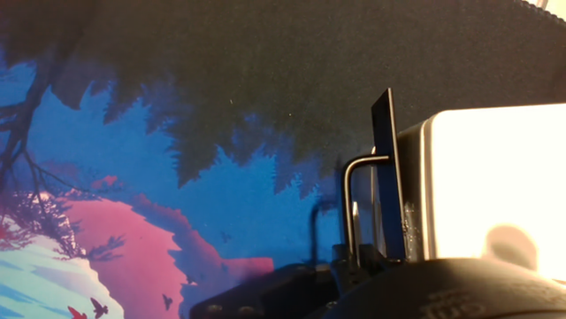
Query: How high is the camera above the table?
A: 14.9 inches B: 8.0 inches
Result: A
